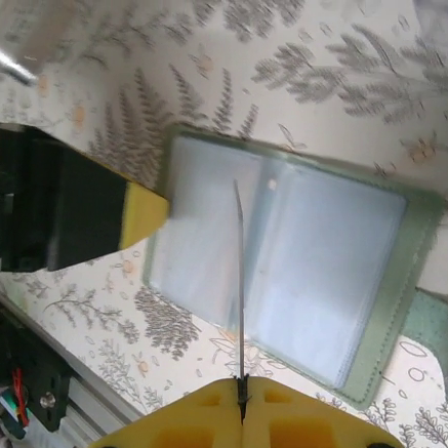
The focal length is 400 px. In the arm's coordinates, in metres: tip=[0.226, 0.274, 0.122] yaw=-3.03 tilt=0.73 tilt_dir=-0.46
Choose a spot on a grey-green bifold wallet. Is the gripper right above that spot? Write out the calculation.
Grey-green bifold wallet: pixel (336, 267)
Going straight down, the gripper lands at: (380, 311)
Offset right in the image ≈ -0.019 m
Offset up in the image ≈ 0.018 m
Image right, in the arm's axes = (cos(yaw), sin(yaw)) = (cos(-3.03), sin(-3.03)) = (-0.994, -0.111)
Image up, in the arm's axes = (-sin(yaw), cos(yaw)) = (0.111, -0.994)
Move = offset right × image right + offset up × image up = -0.019 × (-0.994, -0.111) + 0.018 × (0.111, -0.994) = (0.021, -0.016) m
Goal = tip + move = (0.226, 0.274) + (0.021, -0.016) = (0.247, 0.258) m
Distance to move = √(0.021² + (-0.016)²) = 0.026 m
Lined up (within 0.02 m)? 0.026 ≥ 0.02, so no
